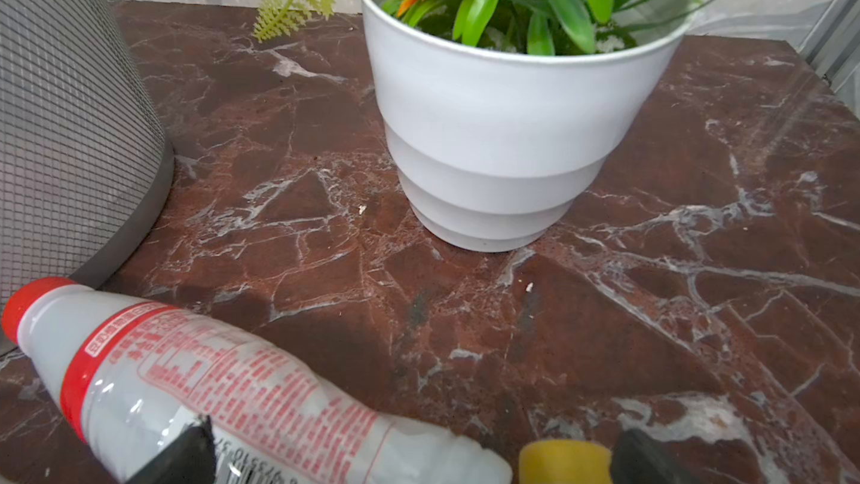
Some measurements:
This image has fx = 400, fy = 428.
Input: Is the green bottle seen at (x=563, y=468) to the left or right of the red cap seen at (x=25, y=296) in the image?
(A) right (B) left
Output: A
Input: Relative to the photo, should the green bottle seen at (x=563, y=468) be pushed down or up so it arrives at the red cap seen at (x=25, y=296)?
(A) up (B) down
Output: A
